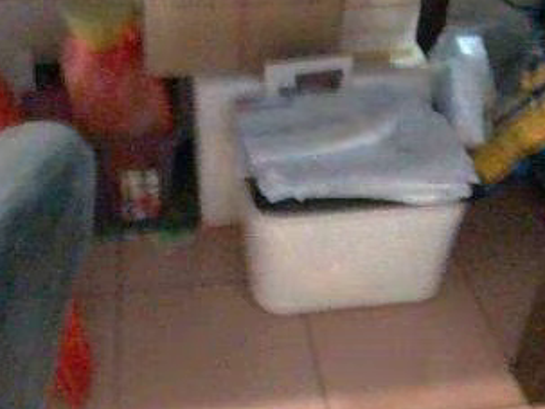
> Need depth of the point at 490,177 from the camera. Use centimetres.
Around 119.6 centimetres.
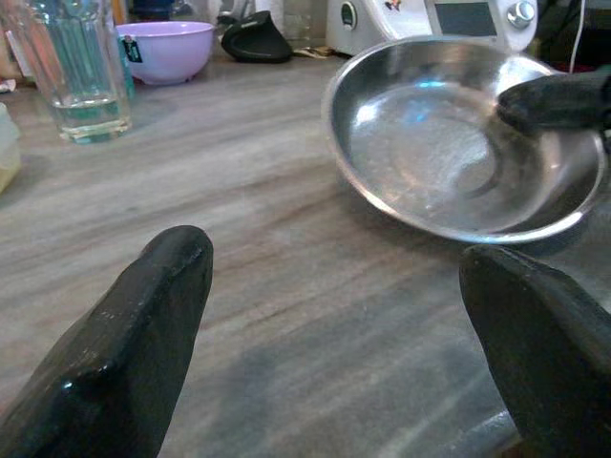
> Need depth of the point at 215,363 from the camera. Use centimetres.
Around 13.5 centimetres.
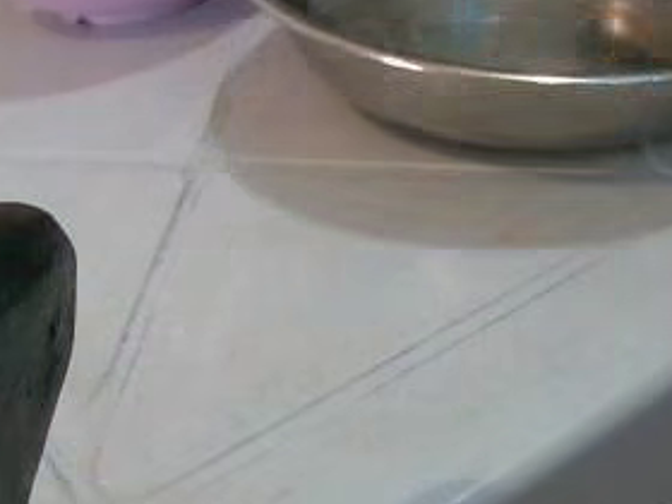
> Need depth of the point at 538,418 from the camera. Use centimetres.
Around 16.8 centimetres.
